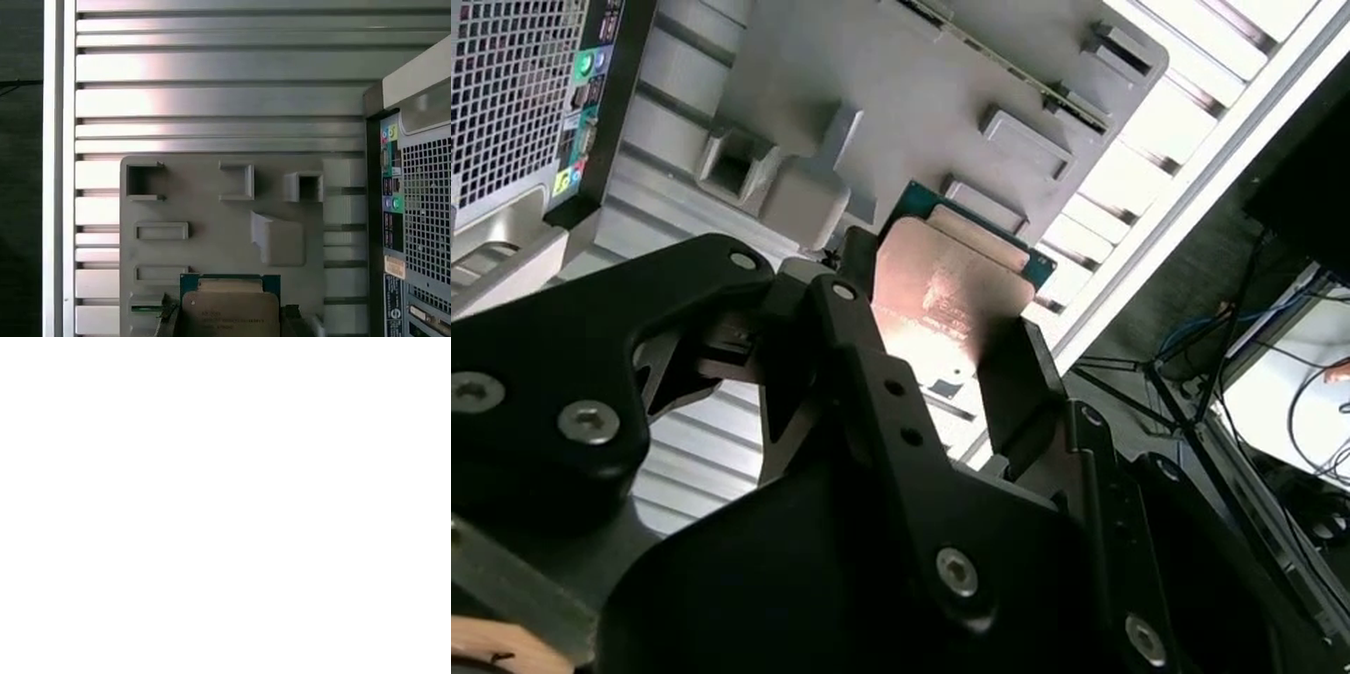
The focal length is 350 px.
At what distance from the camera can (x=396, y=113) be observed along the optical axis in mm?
340

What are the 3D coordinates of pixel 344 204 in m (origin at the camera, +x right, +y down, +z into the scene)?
(0.129, 0.039, 0.384)

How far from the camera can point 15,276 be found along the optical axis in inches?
46.09

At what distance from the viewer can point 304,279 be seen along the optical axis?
37.1cm

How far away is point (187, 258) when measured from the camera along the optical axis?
0.368 m

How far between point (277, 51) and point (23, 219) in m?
1.153

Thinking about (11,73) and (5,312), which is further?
(11,73)

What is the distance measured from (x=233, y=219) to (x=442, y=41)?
235 mm

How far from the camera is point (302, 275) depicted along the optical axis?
37.1cm

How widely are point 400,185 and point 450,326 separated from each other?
0.410 feet

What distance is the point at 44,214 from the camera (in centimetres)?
37.2

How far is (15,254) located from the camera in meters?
1.177

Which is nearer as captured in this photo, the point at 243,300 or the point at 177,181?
the point at 243,300

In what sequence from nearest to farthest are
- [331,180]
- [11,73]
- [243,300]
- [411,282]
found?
1. [243,300]
2. [411,282]
3. [331,180]
4. [11,73]

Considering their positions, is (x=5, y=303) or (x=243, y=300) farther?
(x=5, y=303)

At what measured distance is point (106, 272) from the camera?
1.216ft

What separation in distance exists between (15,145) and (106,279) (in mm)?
1069

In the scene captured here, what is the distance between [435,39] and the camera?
1.309 ft

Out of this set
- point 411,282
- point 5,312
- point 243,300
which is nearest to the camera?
point 243,300

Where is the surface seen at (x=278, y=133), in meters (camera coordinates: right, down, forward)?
(0.058, -0.038, 0.387)

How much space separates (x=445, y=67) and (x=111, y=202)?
32.4 centimetres

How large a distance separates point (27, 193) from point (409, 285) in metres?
1.238

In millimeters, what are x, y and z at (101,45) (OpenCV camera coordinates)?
(-139, -139, 388)
